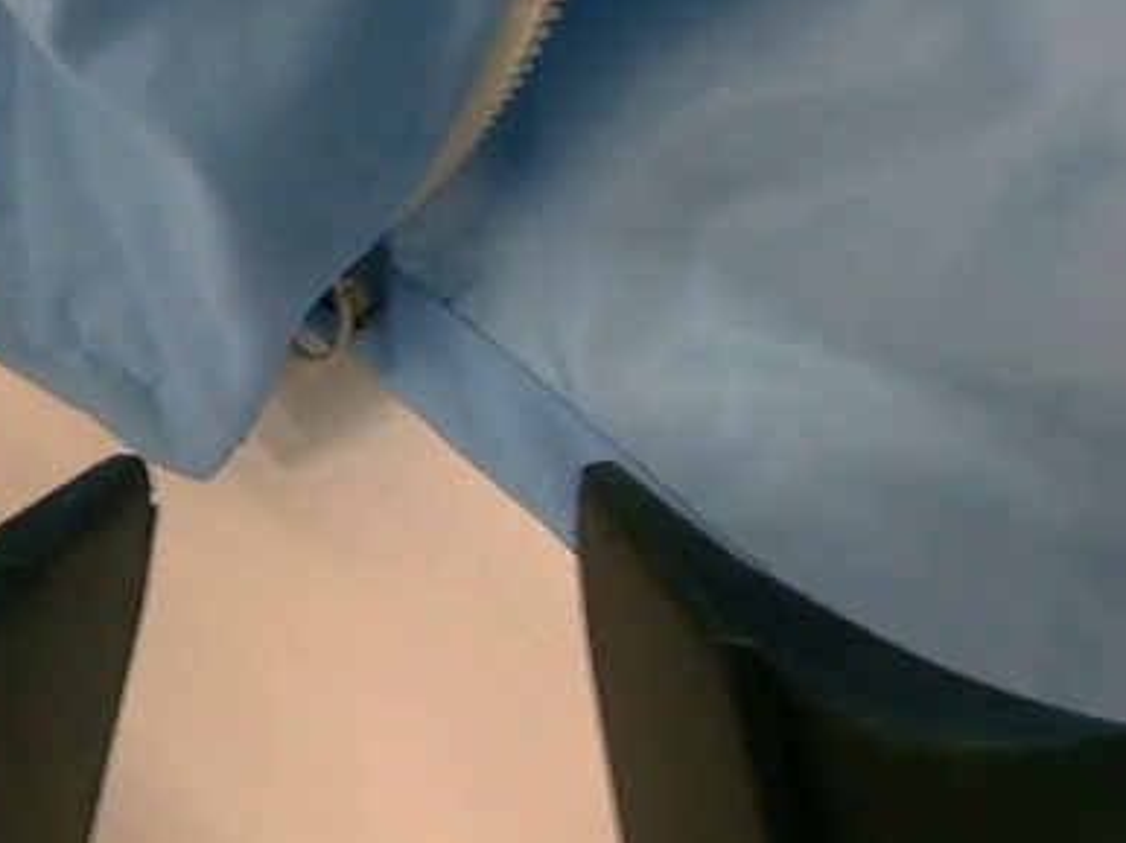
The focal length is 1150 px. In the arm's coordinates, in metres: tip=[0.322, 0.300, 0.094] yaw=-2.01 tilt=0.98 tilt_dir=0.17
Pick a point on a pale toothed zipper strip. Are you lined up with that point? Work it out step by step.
Pale toothed zipper strip: pixel (526, 21)
Where the gripper would land if it went straight down: (631, 410)
Error right in the picture ≈ 0.008 m (measured in the arm's xy plane; from this camera angle, the point appears left of the landing spot)
Error up in the picture ≈ 0.060 m
Picture right, in the arm's axes = (cos(yaw), sin(yaw)) = (cos(-2.01), sin(-2.01)) = (-0.425, -0.905)
Picture up, in the arm's axes = (-sin(yaw), cos(yaw)) = (0.905, -0.425)
Move = error right × picture right + error up × picture up = 0.008 × (-0.425, -0.905) + 0.060 × (0.905, -0.425) = (0.051, -0.033) m
Goal = tip + move = (0.322, 0.300) + (0.051, -0.033) = (0.373, 0.267) m
Length of the move = √(0.051² + (-0.033)²) = 0.061 m
Lined up (within 0.02 m)? 0.061 ≥ 0.02, so no
